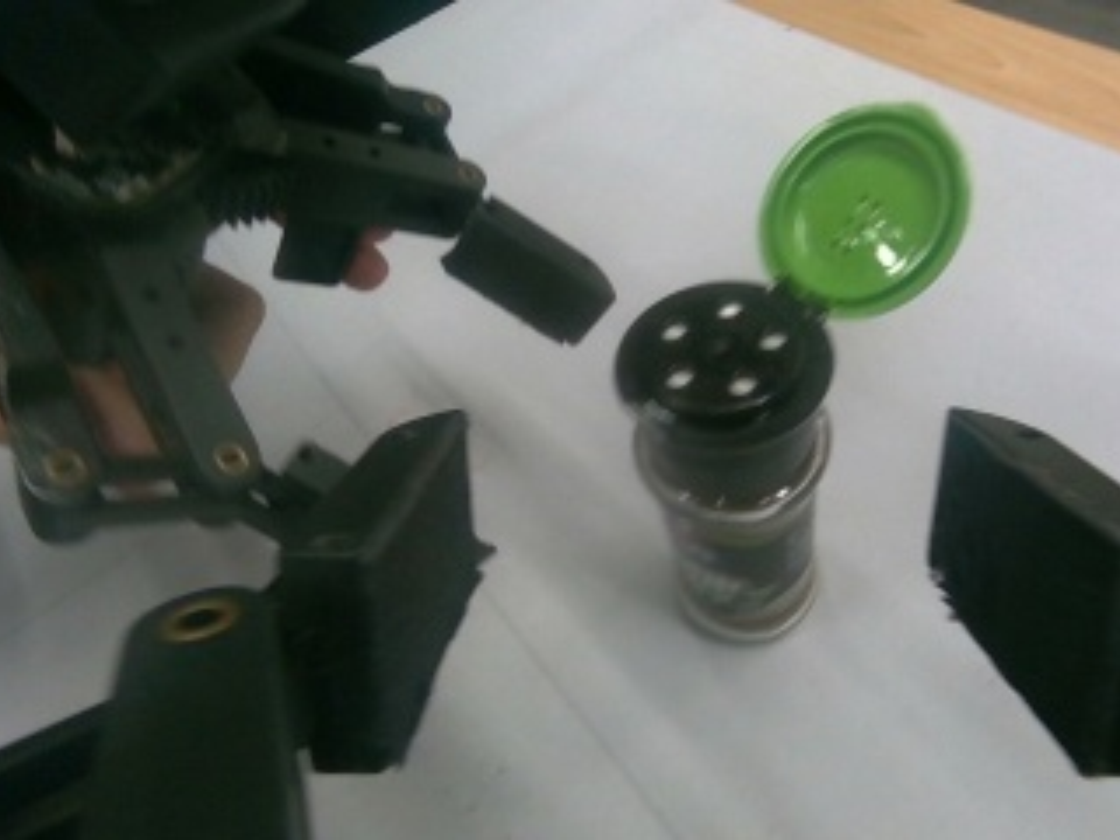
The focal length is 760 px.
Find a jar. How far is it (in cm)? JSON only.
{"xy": [736, 509], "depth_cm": 15.3}
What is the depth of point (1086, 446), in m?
0.232
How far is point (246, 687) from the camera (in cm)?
5.7
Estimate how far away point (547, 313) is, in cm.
20.0
